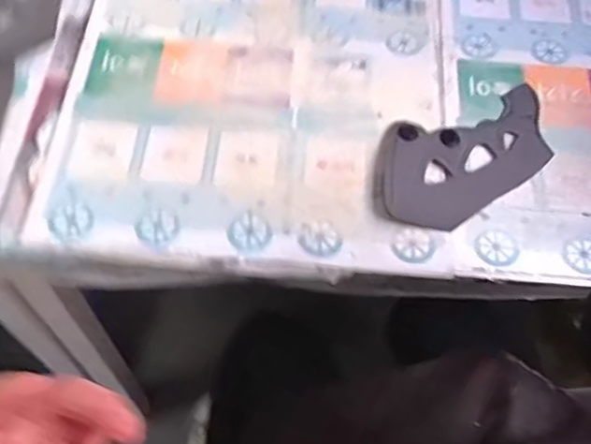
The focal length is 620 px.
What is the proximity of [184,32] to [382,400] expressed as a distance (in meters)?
0.476

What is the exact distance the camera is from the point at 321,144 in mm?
629

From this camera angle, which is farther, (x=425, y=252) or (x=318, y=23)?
(x=318, y=23)

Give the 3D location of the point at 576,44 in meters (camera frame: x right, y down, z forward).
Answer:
(0.333, -0.210, 0.738)

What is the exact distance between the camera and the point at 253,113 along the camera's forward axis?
25.32 inches

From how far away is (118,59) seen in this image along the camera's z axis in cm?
67.6

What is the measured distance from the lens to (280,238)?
22.47 inches

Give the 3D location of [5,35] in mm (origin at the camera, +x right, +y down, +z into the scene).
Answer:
(-318, -204, 681)

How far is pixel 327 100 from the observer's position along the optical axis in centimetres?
66.4

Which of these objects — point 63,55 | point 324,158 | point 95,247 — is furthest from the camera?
point 63,55

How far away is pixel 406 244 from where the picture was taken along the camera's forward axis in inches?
22.60

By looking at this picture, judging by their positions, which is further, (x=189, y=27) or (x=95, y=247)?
(x=189, y=27)

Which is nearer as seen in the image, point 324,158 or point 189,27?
point 324,158

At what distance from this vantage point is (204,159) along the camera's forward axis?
61.0cm

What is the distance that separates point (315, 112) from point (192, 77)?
0.472 ft

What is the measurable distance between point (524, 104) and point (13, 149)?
0.524m

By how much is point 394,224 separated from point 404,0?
33.2 cm

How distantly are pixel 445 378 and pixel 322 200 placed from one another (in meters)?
0.285

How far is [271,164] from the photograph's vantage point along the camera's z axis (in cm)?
61.0

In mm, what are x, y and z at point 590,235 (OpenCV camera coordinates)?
(281, 13, 592)

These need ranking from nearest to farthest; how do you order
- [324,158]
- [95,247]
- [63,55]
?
[95,247], [324,158], [63,55]

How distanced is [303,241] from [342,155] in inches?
4.16

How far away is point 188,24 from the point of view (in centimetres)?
70.8
